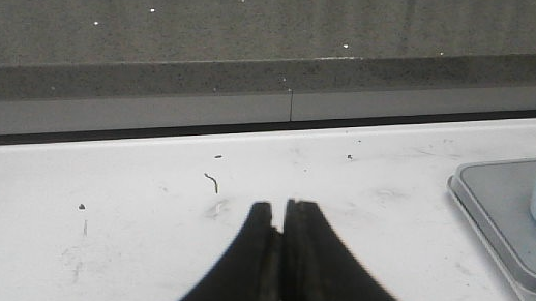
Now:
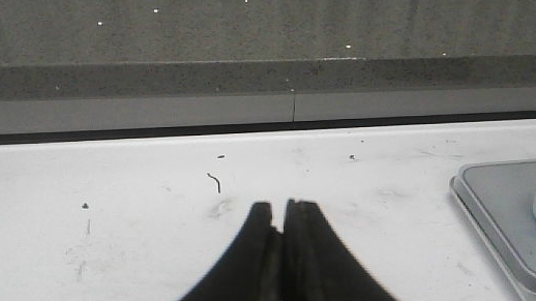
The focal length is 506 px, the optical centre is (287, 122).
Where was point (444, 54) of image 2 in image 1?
[441, 53]
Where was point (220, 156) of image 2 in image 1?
[218, 156]
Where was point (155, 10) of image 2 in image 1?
[152, 10]
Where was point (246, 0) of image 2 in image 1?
[243, 0]
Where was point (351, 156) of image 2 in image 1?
[348, 156]
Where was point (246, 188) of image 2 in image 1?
[244, 188]
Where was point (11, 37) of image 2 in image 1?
[7, 37]
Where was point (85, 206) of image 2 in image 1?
[81, 207]
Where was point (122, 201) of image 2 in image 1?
[119, 201]
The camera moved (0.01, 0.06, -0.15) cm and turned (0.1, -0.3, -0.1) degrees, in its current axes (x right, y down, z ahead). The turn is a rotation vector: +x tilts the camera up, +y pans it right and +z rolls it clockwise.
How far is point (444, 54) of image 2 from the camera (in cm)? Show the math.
Same point in image 1: (441, 53)
Lens distortion: small
Corrected for the turn = (441, 53) rotated by (-0.1, 0.3, 0.1) degrees = (444, 54)
Parallax in x = 444 − 444 = 0 px, too small to triangulate
Estimated depth ≈ 58.4 cm
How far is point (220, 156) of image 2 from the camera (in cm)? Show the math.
Same point in image 1: (218, 156)
Lens distortion: small
Corrected for the turn = (218, 156) rotated by (-0.1, 0.3, 0.1) degrees = (221, 157)
Parallax in x = 221 − 220 = 1 px, too small to triangulate
Estimated depth ≈ 56.1 cm
